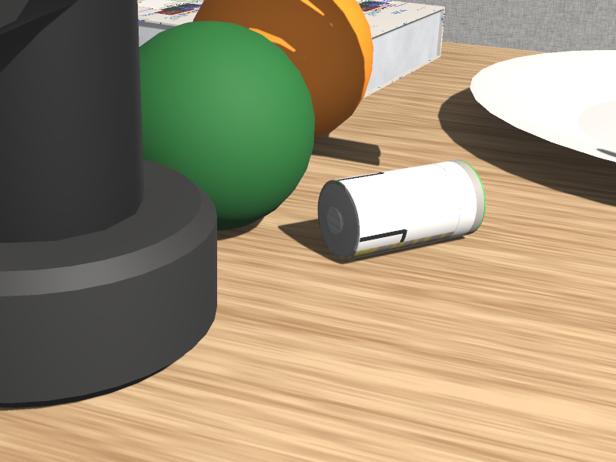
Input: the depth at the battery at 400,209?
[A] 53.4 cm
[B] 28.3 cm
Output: [B]
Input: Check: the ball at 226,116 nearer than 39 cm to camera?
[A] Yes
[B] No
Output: [A]
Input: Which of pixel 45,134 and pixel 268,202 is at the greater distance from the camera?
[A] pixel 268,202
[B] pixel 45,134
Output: [A]
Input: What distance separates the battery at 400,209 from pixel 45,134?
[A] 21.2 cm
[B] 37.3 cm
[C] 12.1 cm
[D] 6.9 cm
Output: [C]
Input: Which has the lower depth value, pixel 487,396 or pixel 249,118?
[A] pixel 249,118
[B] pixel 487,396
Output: [B]
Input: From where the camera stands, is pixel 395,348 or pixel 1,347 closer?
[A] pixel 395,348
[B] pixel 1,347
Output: [B]
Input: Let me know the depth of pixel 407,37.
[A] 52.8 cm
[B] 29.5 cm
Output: [A]
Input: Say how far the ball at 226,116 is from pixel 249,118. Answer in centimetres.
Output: 0.7 cm
